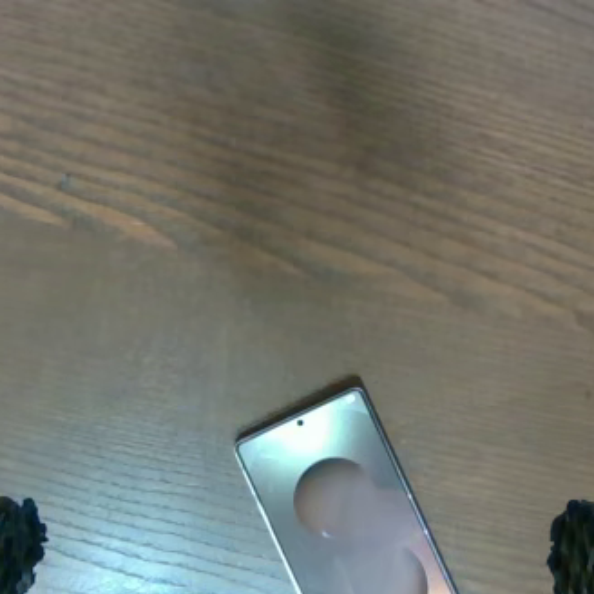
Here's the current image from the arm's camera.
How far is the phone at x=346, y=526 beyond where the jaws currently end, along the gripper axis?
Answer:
Still 17.6 cm.
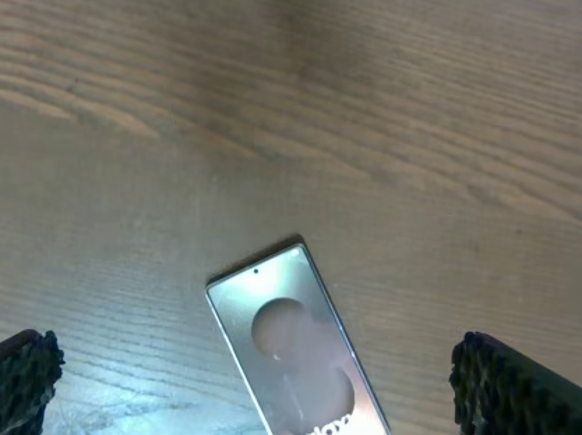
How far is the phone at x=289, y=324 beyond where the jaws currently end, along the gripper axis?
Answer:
Still 18.6 cm.
